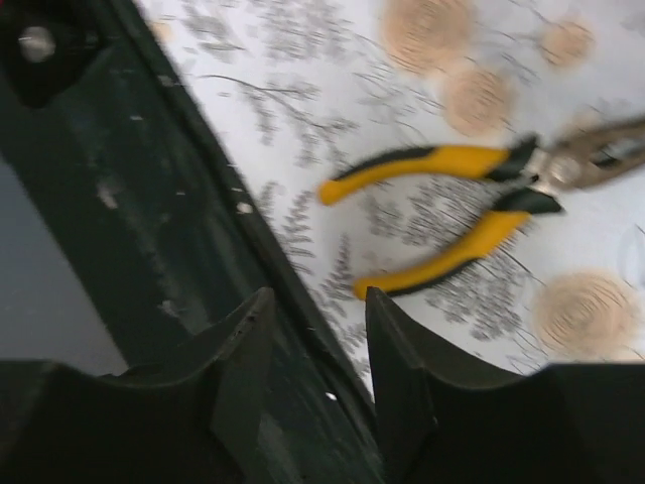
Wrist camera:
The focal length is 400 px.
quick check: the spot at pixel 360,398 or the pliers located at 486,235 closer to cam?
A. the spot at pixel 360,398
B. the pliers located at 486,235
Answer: B. the pliers located at 486,235
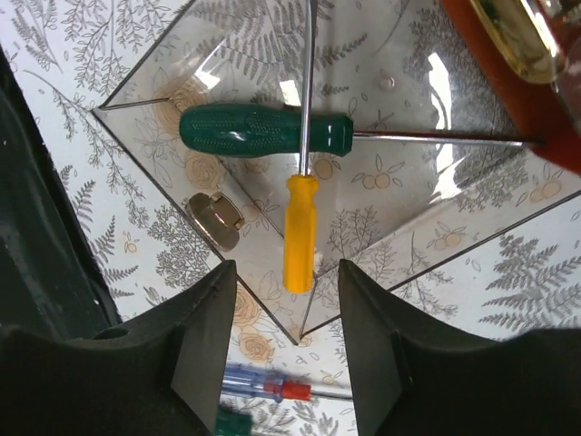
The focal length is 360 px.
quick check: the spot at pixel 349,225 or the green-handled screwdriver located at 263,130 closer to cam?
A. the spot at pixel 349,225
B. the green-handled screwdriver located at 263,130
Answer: B. the green-handled screwdriver located at 263,130
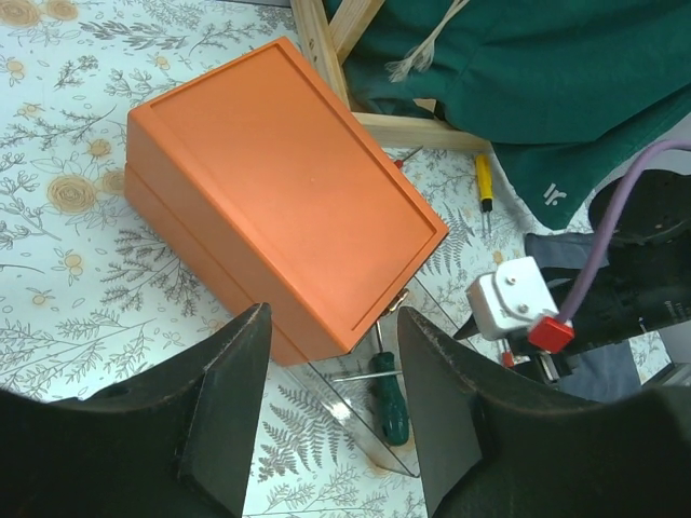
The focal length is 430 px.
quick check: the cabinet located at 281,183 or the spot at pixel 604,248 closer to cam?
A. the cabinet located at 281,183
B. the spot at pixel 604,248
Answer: B. the spot at pixel 604,248
